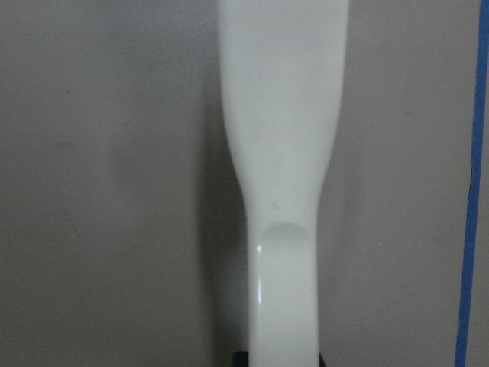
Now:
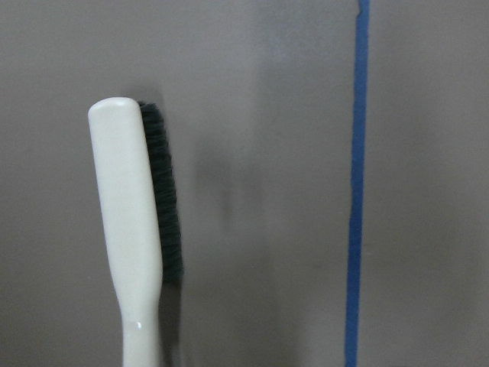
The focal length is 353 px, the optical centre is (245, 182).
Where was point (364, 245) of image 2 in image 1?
[479, 218]
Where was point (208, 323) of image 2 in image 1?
[335, 304]
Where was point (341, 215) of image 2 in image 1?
[461, 192]
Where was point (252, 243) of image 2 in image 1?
[379, 222]
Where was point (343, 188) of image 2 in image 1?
[464, 167]
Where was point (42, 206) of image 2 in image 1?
[145, 191]
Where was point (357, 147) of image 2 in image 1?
[477, 128]
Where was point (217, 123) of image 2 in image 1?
[347, 101]
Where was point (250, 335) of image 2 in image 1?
[375, 310]
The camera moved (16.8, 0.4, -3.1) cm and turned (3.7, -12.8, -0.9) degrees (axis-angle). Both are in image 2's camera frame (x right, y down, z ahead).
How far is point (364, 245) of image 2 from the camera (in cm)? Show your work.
In image 1: (479, 218)
Lens distortion: small
Corrected for the turn = (479, 218) rotated by (-3.7, 12.8, 0.9) degrees = (617, 257)
Disparity in x = 617 − 364 = 253 px
Pixels from centre = 617 − 245 = 372 px
Depth = (focal length × move right − pixels from centre × move ahead) / disparity = (353 × 16.8 − 372 × (-3.1)) / 253 = (5930.4 − (-1153.2)) / 253 = 7083.6 / 253 = 28.0 cm
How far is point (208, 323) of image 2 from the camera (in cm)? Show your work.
In image 1: (335, 304)
Lens distortion: small
Corrected for the turn = (335, 304) rotated by (-3.7, 12.8, 0.9) degrees = (427, 345)
Disparity in x = 427 − 208 = 219 px
Pixels from centre = 427 − 245 = 182 px
Depth = (focal length × move right − pixels from centre × move ahead) / disparity = (353 × 16.8 − 182 × (-3.1)) / 219 = (5930.4 − (-564.2)) / 219 = 6494.6 / 219 = 29.7 cm
